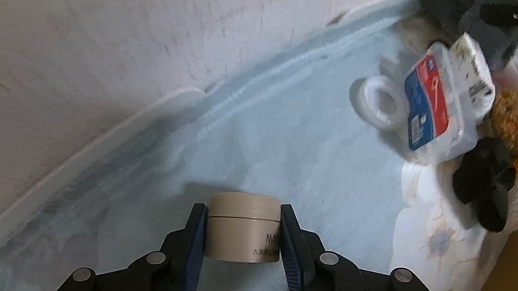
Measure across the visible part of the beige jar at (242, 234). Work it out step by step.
Physical size ≈ 2.9 cm
Edges: (241, 262), (246, 193)
Apparent size = sqrt((246 - 241)^2 + (262 - 193)^2) = 69 px
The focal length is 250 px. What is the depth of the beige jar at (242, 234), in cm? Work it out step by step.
Depth = focal length * physical size / apparent size = 250 * 2.9 / 69 = 10.5 cm
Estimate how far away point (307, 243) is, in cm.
9.1
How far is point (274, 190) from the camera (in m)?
0.18
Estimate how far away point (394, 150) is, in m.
0.19
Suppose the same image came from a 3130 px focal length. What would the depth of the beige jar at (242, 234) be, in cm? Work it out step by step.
Depth = focal length * physical size / apparent size = 3130 * 2.9 / 69 = 131.6 cm
